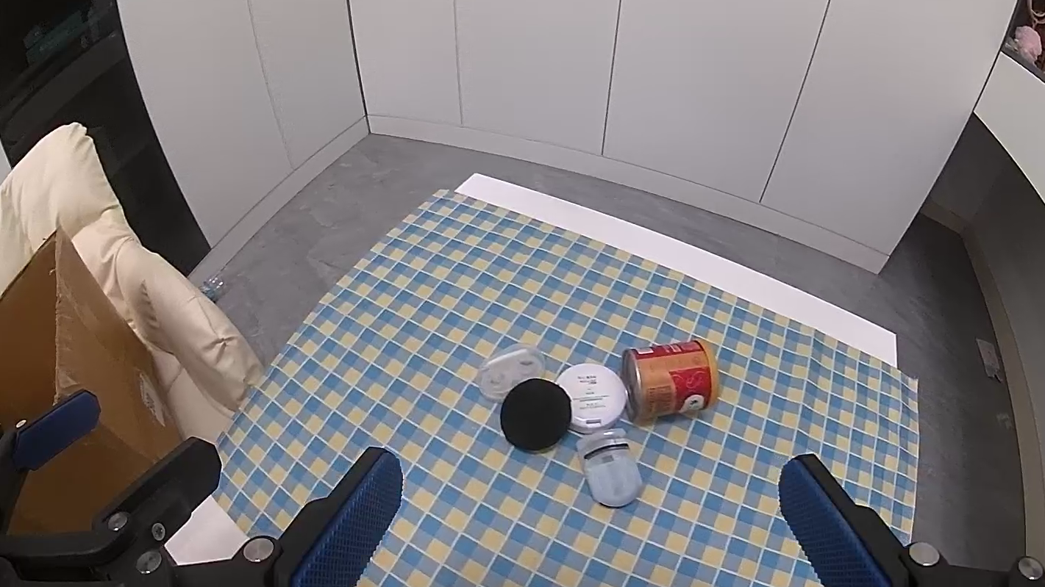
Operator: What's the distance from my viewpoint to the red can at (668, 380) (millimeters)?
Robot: 310
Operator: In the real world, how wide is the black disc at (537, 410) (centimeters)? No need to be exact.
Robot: 5
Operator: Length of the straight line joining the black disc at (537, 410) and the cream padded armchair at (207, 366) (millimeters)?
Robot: 307
